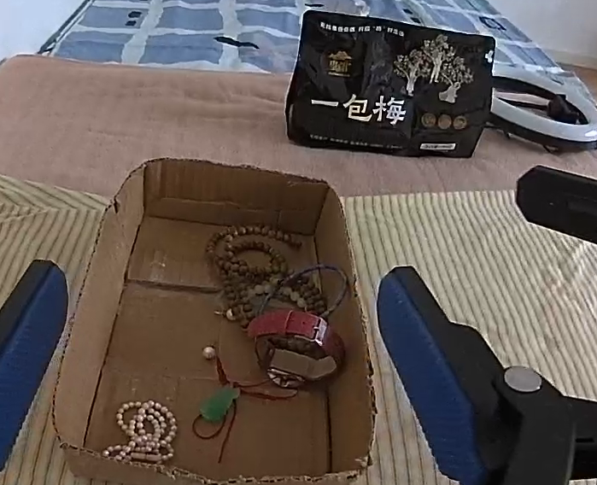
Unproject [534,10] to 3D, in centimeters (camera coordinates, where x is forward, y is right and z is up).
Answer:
(177.0, 95.6, 84.0)

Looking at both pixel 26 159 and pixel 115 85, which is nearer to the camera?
pixel 26 159

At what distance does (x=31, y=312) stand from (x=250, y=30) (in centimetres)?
83.9

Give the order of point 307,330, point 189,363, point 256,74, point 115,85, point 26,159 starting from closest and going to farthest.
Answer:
point 307,330 < point 189,363 < point 26,159 < point 115,85 < point 256,74

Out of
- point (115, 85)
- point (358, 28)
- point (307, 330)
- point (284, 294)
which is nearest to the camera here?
point (307, 330)

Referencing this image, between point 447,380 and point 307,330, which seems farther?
point 307,330

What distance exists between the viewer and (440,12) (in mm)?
1139

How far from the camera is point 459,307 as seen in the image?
43.7 centimetres

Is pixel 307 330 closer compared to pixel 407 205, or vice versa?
pixel 307 330

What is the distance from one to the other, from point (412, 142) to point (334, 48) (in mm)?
142

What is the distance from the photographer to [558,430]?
0.076 meters

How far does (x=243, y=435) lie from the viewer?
324 millimetres

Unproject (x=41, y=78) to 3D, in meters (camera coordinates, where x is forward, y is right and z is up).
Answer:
(0.594, -0.329, 0.203)

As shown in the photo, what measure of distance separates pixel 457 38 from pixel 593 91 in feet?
5.192

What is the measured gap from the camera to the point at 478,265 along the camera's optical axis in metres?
0.482

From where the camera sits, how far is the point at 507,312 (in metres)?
0.437

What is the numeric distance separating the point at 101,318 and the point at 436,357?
29.2 cm

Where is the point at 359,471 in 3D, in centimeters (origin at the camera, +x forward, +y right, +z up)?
(26.3, 3.5, -12.4)

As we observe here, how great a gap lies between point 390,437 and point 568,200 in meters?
0.242

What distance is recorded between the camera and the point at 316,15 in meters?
0.519

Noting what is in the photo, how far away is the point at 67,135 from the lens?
528 mm

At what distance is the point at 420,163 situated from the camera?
598 mm

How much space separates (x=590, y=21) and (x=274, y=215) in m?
2.023
